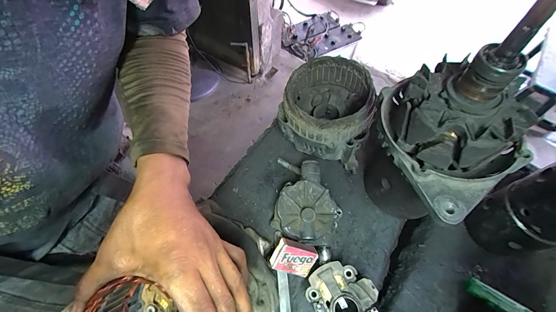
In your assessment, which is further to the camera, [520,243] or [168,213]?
[520,243]

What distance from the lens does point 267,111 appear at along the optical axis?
1.561m

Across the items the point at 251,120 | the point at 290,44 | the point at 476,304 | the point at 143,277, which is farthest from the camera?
the point at 290,44

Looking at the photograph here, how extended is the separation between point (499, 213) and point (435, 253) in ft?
0.306

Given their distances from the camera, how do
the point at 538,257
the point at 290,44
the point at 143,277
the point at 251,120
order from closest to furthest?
the point at 143,277, the point at 538,257, the point at 251,120, the point at 290,44

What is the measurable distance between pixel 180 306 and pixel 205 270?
0.101 ft

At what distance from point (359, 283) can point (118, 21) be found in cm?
38.7

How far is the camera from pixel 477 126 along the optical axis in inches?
8.80

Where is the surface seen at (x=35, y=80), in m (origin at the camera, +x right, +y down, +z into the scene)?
(-0.191, -0.060, 0.209)

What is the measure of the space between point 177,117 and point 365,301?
1.009 feet

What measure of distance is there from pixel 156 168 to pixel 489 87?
0.980ft

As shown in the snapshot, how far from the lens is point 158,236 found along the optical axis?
0.717ft

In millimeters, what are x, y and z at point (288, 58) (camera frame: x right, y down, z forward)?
(75, -676, 1836)

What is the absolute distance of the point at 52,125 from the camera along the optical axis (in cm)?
26.0

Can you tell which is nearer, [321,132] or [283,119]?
[321,132]

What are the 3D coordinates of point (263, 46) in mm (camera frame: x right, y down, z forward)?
(-88, -646, 1555)

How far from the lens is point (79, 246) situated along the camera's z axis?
0.378 m

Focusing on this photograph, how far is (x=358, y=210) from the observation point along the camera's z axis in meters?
0.407

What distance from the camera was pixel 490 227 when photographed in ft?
1.109

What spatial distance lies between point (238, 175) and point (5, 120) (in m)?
0.277

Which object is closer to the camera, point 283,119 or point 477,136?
point 477,136

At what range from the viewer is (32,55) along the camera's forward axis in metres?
0.194

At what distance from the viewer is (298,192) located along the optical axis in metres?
0.361
